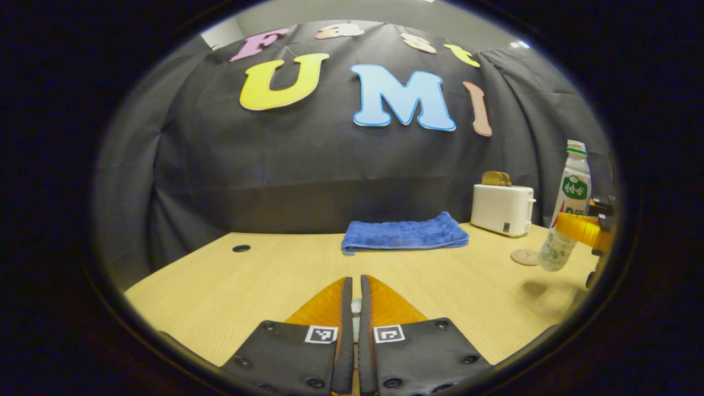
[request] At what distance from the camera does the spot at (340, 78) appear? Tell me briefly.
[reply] 49.0cm.
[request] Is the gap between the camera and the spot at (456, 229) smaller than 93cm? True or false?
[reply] true
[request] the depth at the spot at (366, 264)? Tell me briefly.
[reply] 36.6cm, roughly.
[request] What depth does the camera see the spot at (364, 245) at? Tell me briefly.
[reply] The camera is 44.4cm from the spot at (364, 245).
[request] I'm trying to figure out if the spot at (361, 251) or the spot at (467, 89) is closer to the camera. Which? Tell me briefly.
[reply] The nearer one is the spot at (361, 251).
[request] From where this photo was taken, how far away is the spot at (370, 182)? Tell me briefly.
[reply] It's about 55.7cm away.
